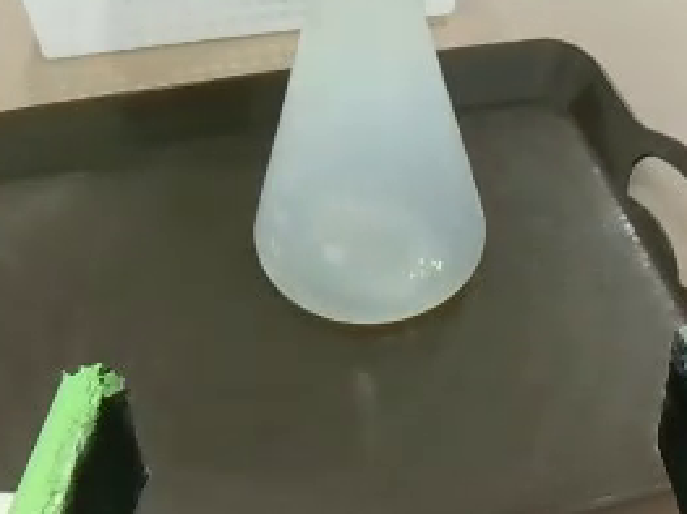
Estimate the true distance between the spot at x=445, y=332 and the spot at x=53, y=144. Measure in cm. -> 23.6 centimeters.
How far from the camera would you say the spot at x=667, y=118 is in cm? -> 51.3 centimeters.
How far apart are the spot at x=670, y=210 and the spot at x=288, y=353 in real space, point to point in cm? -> 20.2 centimeters.
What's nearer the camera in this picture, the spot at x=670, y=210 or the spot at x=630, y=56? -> The spot at x=670, y=210.
